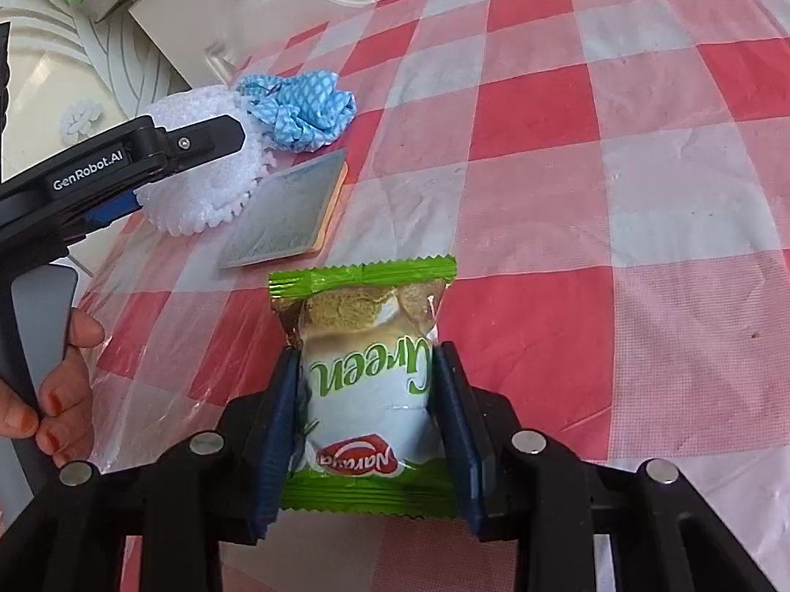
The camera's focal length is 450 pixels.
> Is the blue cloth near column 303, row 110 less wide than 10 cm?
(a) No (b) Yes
(b) Yes
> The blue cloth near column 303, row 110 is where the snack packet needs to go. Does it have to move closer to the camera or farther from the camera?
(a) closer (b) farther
(b) farther
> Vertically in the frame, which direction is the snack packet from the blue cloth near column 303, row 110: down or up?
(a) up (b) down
(b) down
